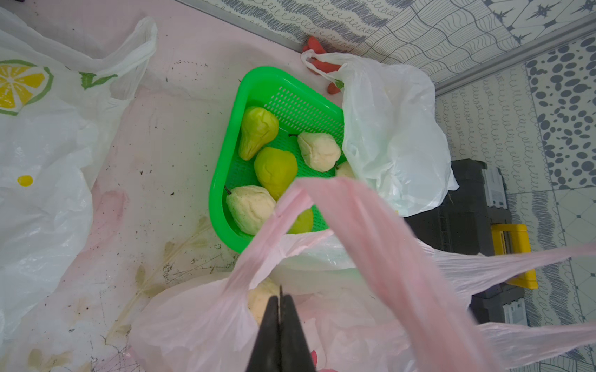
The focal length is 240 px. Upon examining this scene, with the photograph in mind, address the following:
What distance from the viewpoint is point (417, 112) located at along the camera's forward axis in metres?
0.479

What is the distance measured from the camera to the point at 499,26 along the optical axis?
1.863 feet

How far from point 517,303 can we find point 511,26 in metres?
0.590

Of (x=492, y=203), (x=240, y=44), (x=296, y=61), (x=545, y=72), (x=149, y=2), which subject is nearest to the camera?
(x=149, y=2)

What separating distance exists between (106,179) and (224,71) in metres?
0.250

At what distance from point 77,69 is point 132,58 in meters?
0.067

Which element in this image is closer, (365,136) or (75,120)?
(75,120)

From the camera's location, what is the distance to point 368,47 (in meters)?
0.588

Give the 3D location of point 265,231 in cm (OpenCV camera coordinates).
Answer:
(-1.5, 1.9, 10.6)

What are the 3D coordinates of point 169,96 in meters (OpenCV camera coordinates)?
(-0.201, -0.130, 0.349)

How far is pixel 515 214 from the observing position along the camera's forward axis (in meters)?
0.670

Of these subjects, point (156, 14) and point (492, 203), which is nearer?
point (156, 14)

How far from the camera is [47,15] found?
0.270 m

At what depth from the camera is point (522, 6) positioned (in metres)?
0.516

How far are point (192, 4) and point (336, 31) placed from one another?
303mm

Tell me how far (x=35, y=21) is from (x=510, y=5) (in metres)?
0.820

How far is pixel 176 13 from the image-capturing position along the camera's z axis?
37.0 centimetres

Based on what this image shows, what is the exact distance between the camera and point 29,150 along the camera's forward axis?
0.212 m

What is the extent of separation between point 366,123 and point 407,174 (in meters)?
0.120

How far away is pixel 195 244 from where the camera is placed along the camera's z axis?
348 millimetres

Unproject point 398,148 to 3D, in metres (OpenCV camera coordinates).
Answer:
(0.186, -0.068, 0.456)

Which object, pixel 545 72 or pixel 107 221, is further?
pixel 545 72

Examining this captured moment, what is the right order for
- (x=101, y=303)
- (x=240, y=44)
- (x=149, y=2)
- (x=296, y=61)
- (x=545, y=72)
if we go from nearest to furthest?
(x=101, y=303) → (x=149, y=2) → (x=240, y=44) → (x=296, y=61) → (x=545, y=72)
